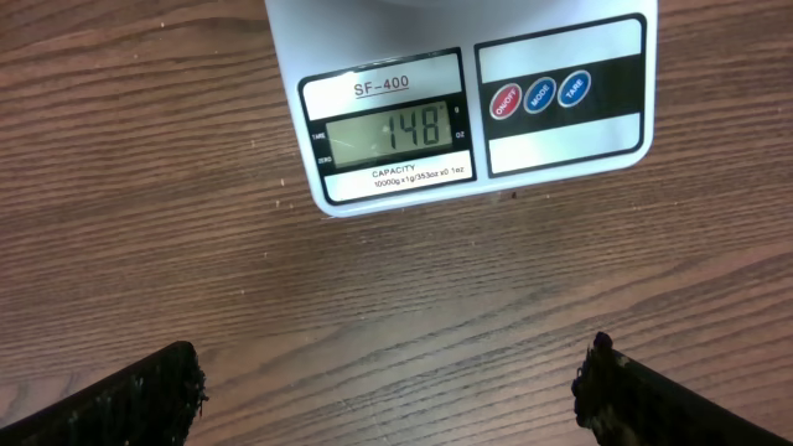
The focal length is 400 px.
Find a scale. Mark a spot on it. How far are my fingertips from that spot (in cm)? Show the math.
Where the fingertips would meet: pixel (394, 366), depth ~ 9.5 cm
Scale: pixel (468, 123), depth ~ 17.2 cm
Ahead = object depth - fingertip depth = 17.2 - 9.5 = 7.7 cm
Right of the fingertips ~ 3.1 cm
Down from the fingertips ~ -7.7 cm
Total distance = sqrt(ahead**2 + right**2 + down**2) = sqrt(7.7**2 + 3.1**2 + (-7.7)**2) = 11.3 cm
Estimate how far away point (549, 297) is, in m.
0.21
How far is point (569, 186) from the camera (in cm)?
19.5
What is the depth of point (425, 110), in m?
0.17
